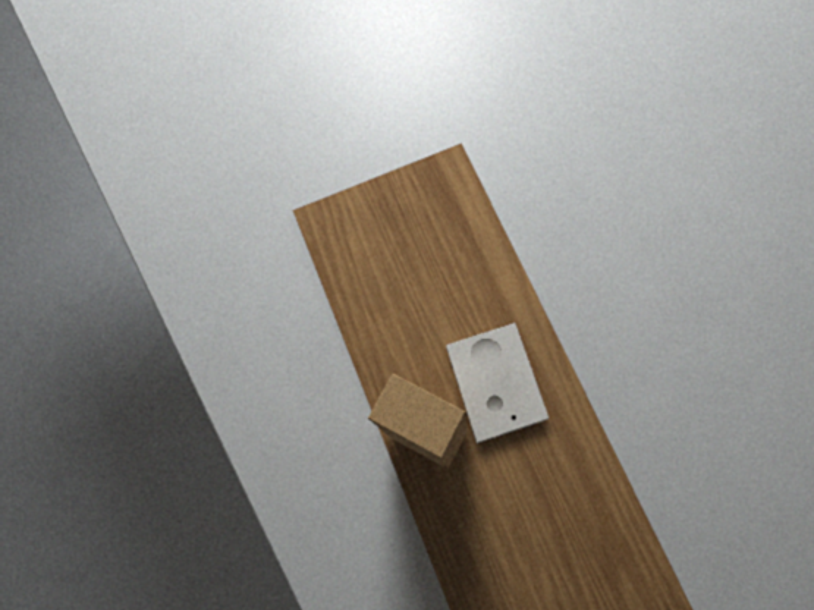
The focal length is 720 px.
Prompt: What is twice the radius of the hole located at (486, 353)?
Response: 0.034 m

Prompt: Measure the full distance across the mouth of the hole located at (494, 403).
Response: 0.017 m

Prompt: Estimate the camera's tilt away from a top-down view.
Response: 17 deg

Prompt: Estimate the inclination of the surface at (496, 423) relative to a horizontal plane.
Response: 0 deg

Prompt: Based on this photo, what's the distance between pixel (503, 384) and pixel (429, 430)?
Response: 0.177 m

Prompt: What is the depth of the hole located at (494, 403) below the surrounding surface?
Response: 0.006 m

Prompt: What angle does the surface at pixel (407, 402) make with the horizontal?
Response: 0 deg

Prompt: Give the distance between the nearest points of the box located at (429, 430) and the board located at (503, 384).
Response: 0.006 m

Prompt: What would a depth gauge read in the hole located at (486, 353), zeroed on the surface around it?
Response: 0.003 m

